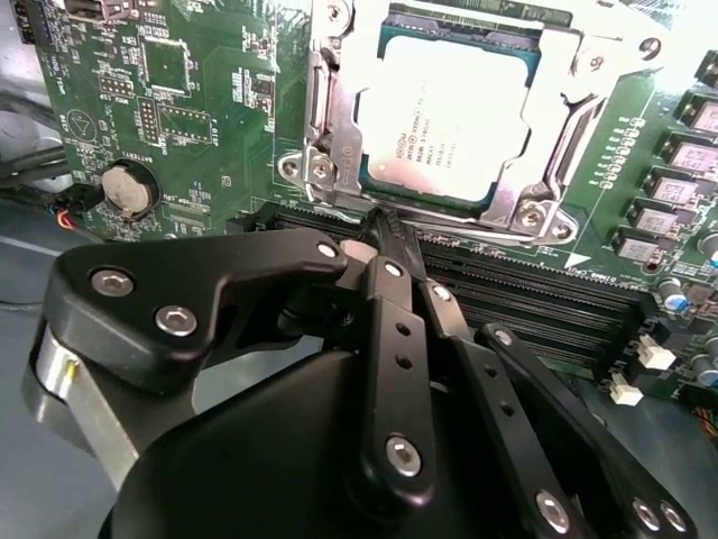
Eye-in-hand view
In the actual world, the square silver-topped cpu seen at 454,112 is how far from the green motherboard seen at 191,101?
0.090 metres.
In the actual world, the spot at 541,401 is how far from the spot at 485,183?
0.066 metres.
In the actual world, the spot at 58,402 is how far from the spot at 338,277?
0.064 metres.
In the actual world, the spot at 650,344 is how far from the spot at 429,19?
0.125 metres.
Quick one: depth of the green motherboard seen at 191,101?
0.153 metres.
